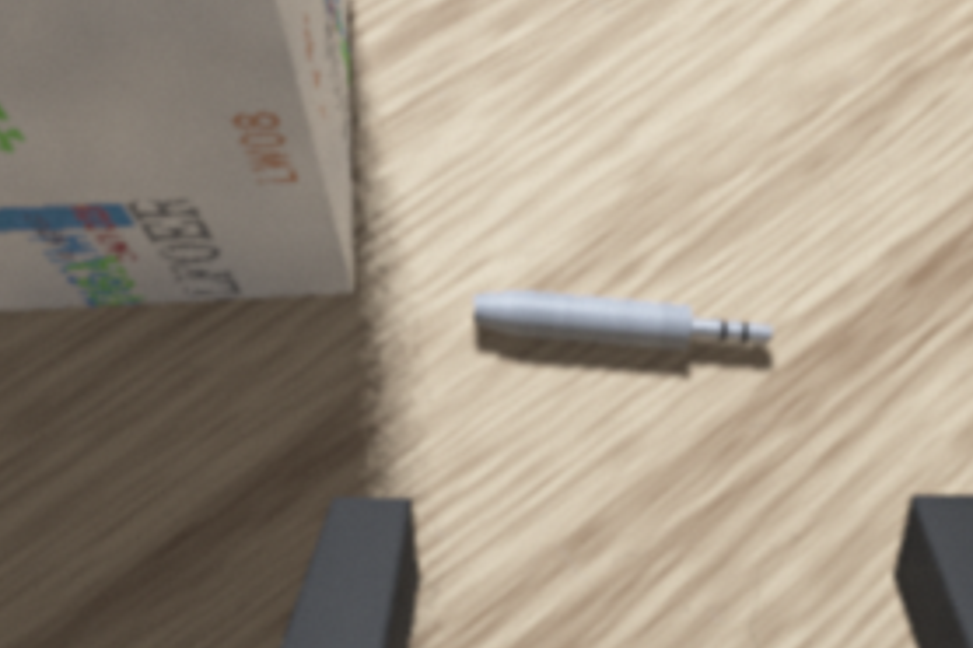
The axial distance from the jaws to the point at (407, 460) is 3.9 centimetres.
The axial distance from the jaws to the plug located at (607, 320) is 5.4 centimetres.
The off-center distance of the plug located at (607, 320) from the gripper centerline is 0.4 centimetres to the left.
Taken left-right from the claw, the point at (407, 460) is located 3.5 centimetres to the left.
